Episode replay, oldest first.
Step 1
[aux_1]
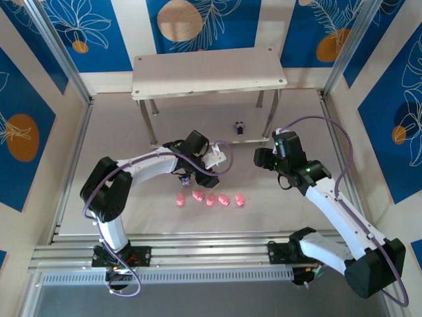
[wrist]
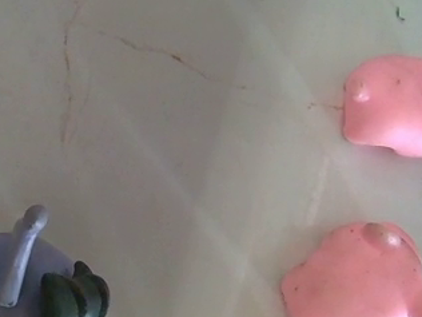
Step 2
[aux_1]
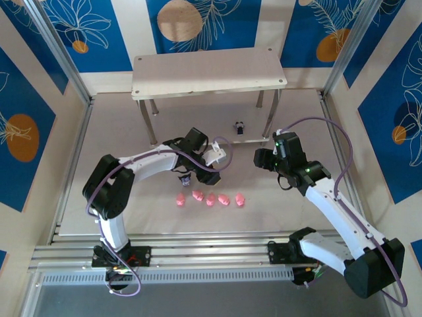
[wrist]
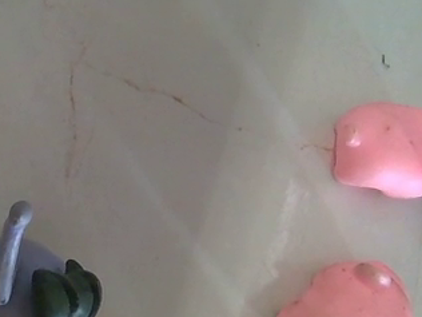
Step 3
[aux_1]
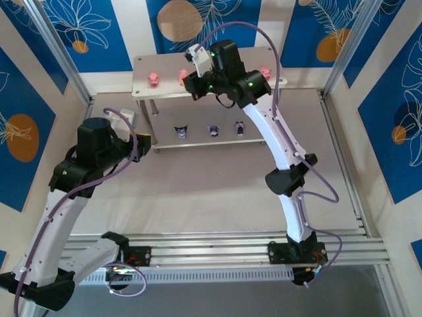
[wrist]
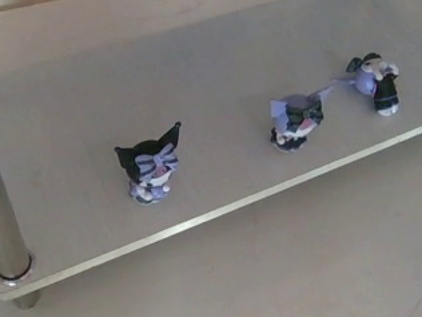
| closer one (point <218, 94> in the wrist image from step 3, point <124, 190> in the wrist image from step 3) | point <124, 190> in the wrist image from step 3 |
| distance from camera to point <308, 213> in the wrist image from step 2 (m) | 0.18 |
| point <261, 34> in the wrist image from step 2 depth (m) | 0.19 |
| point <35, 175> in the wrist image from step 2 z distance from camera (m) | 0.15 |
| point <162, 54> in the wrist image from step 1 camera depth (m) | 0.16 |
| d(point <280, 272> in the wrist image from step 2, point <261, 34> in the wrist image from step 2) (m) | 0.08 |
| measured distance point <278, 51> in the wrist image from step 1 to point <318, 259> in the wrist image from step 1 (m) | 0.07 |
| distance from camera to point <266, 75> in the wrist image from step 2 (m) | 0.19 |
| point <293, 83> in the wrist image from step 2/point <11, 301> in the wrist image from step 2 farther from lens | point <293, 83> in the wrist image from step 2 |
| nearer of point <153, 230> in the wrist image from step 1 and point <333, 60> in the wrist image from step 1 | point <153, 230> in the wrist image from step 1 |
